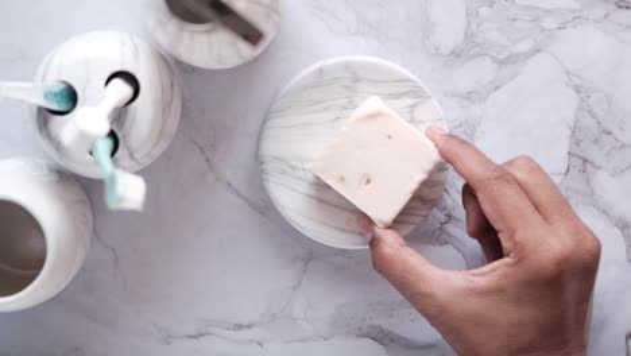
Range to the round marble soap dish?
about 27.9in
The bar of soap is how far from the camera?
about 26.7in
Tell me if pixel (580, 193) is farther away than the ceramic toothbrush holder at (89, 86). (Y/N)
Y
what is distance between the ceramic toothbrush holder at (89, 86) and the round marble soap dish at (317, 130)
about 5.6in
What's the depth of pixel (483, 290) in this frame?
about 26.6in
